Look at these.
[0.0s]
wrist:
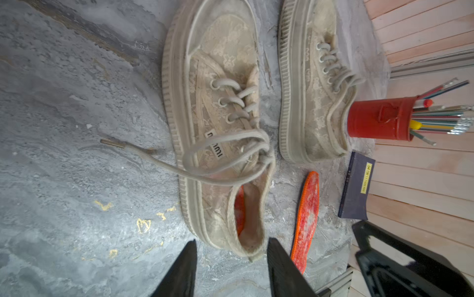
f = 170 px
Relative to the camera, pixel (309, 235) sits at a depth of 35.5 centimetres.
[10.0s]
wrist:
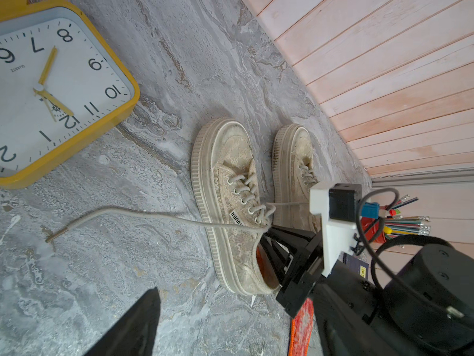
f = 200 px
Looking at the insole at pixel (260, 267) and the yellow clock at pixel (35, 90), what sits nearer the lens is the yellow clock.
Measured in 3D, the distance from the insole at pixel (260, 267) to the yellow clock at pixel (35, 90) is 29.2 centimetres.
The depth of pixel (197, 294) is 27.7 centimetres.
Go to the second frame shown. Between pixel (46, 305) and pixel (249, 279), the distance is 20.5 centimetres.
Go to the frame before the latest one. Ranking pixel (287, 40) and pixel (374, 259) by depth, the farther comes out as pixel (287, 40).
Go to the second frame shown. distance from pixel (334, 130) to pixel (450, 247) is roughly 47.4 centimetres
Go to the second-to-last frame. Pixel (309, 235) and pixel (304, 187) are 10.5 centimetres apart.
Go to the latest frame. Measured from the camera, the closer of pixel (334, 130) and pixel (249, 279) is pixel (249, 279).
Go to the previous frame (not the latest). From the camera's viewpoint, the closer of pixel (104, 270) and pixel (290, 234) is pixel (104, 270).
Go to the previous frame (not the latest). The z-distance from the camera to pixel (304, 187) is 33.1 centimetres.
